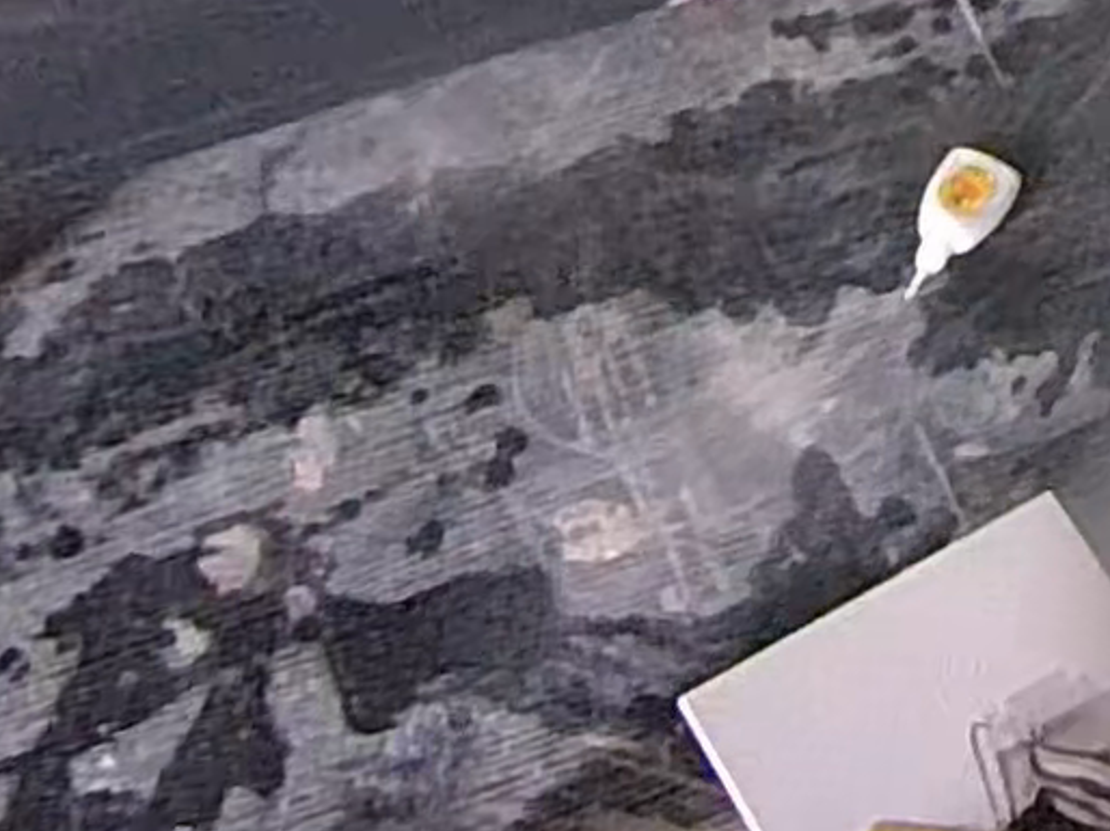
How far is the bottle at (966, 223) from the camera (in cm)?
81.3
